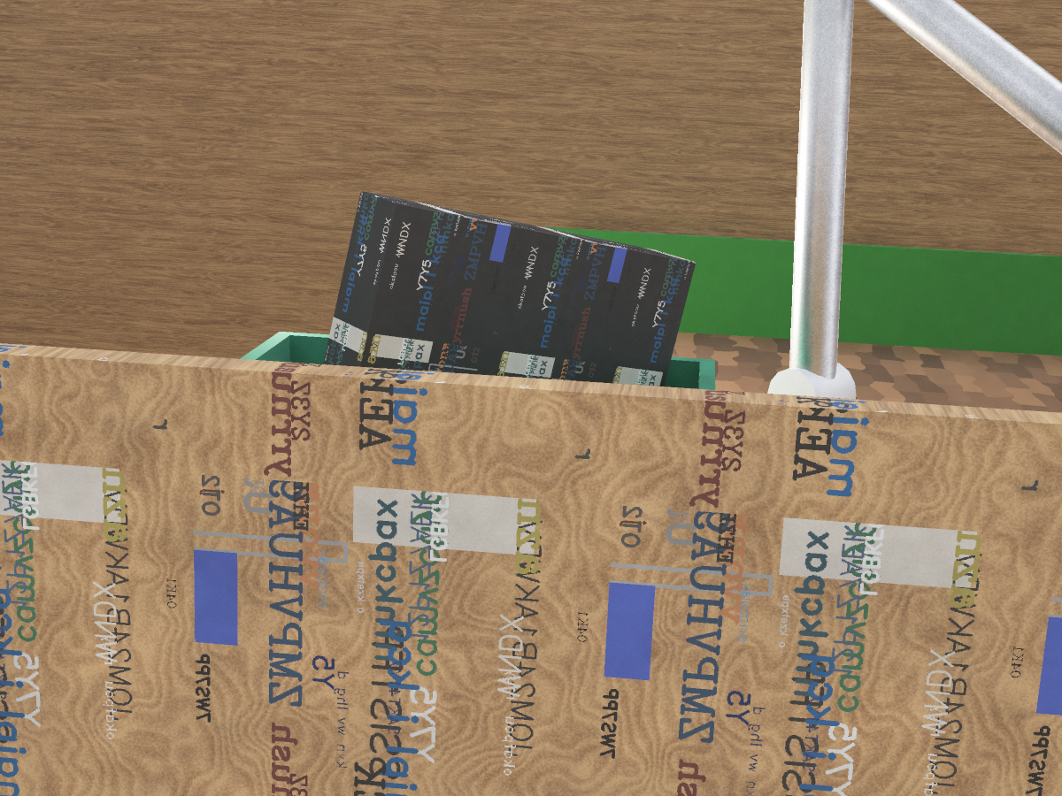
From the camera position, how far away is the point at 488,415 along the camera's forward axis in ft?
2.031

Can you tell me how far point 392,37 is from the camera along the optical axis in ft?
13.824

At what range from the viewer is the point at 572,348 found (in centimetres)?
122.6

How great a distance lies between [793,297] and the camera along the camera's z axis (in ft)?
4.576

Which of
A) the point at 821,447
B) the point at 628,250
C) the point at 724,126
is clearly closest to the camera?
the point at 821,447

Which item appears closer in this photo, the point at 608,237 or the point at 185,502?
the point at 185,502

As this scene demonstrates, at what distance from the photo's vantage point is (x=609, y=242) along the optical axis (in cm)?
125.3

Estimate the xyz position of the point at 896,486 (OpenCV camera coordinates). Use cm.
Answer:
(14.8, 3.6, 60.7)

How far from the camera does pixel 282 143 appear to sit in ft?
14.217

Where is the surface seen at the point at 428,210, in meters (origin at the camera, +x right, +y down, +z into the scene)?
(-0.075, -0.139, 1.109)

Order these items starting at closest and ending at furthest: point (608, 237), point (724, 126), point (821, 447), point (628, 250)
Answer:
point (821, 447) → point (628, 250) → point (608, 237) → point (724, 126)

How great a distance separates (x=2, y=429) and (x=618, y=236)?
1.996 metres

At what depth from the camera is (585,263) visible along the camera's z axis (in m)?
1.209

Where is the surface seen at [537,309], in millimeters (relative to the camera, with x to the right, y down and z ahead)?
(5, -70, 1194)

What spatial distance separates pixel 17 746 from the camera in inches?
26.77

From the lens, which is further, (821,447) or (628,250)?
(628,250)

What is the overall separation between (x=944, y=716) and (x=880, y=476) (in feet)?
0.356

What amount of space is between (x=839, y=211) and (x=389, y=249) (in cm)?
47.1

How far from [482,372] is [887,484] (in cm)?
60.2

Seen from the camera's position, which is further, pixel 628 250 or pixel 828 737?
pixel 628 250

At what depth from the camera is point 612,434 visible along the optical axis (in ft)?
2.018

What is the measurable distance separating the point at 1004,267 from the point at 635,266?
1.469 meters

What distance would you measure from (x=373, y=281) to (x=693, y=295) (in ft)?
5.049
